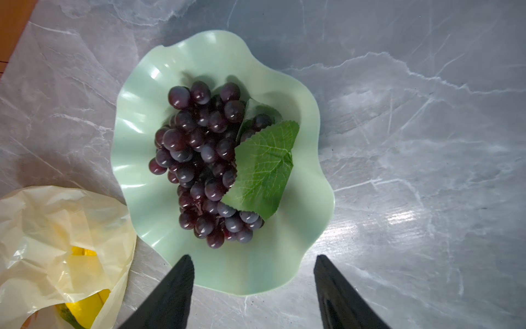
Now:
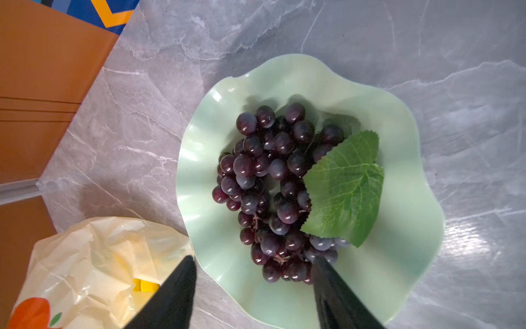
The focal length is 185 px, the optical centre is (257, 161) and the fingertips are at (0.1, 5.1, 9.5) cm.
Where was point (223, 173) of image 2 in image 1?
[158, 145]
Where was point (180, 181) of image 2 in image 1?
[117, 151]
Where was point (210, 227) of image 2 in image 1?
[149, 197]
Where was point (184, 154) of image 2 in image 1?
[121, 124]
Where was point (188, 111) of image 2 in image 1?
[123, 79]
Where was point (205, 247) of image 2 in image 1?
[143, 216]
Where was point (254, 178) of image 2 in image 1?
[190, 153]
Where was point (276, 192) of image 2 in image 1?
[210, 169]
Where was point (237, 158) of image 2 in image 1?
[167, 131]
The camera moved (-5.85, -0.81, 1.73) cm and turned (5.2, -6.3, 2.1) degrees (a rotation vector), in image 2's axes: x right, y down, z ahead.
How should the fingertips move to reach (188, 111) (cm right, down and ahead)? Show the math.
Same point in image 1: (123, 79)
Lens distortion: small
Corrected for the turn = (123, 79) rotated by (-5.2, 6.3, -2.1) degrees = (153, 107)
Shift in x = 153 - 188 = -35 px
Pixels from centre = 153 - 257 = -104 px
Depth = (focal length * move right - pixels from centre * move ahead) / shift = (185 * (-5.85) - (-104) * 1.73) / (-35) = (-1082.25 - (-179.92)) / (-35) = -902.33 / (-35) = 25.8 cm
Right of the camera ≈ -9.6 cm
Down from the camera ≈ -6.4 cm
From the fingertips = (right, down, depth) - fingertips = (-9.6, -6.4, 25.8) - (0.1, 5.1, 9.5) = (-9.7, -11.5, 16.3) cm
Would the fingertips close on that exact spot? no
